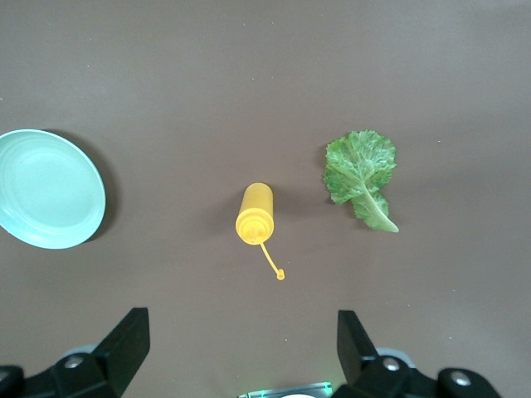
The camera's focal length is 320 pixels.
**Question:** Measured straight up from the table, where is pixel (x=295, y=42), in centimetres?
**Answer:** 0.0 cm

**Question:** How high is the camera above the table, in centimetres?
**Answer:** 50.3 cm

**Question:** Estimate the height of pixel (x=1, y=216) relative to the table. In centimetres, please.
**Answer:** 2.0 cm

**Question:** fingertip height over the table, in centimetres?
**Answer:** 36.7 cm

